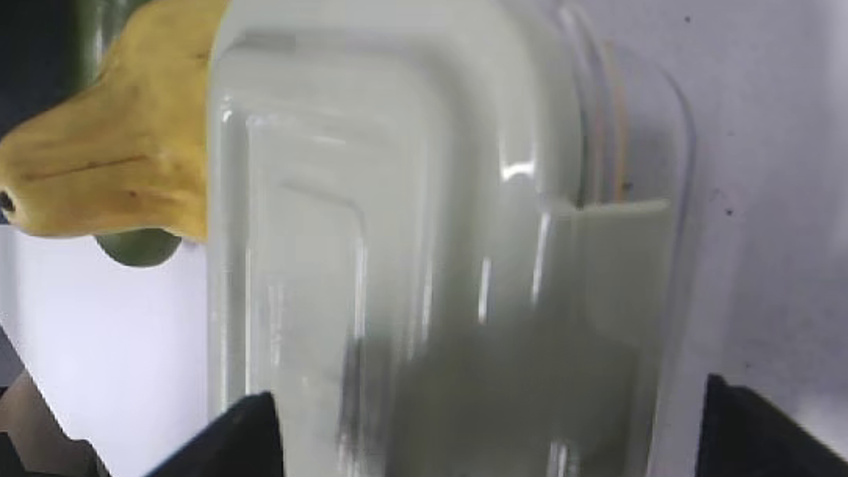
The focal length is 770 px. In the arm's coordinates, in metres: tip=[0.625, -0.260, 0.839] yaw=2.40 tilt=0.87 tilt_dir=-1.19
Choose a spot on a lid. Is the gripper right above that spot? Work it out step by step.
Lid: pixel (449, 327)
Where the gripper would land: (492, 443)
Error right in the image ≈ 0.010 m (measured in the arm's xy plane; from this camera angle, the point appears left of the landing spot)
Error up in the image ≈ 0.021 m
Image right, in the arm's axes = (cos(yaw), sin(yaw)) = (cos(2.40), sin(2.40)) = (-0.737, 0.675)
Image up, in the arm's axes = (-sin(yaw), cos(yaw)) = (-0.675, -0.737)
Move = error right * image right + error up * image up = 0.010 * (-0.737, 0.675) + 0.021 * (-0.675, -0.737) = (-0.022, -0.009) m
Goal = tip + move = (0.625, -0.260) + (-0.022, -0.009) = (0.603, -0.269) m
Distance to move = sqrt((-0.022)^2 + (-0.009)^2) = 0.024 m
Lined up (within 0.02 m)? 0.024 >= 0.02, so no
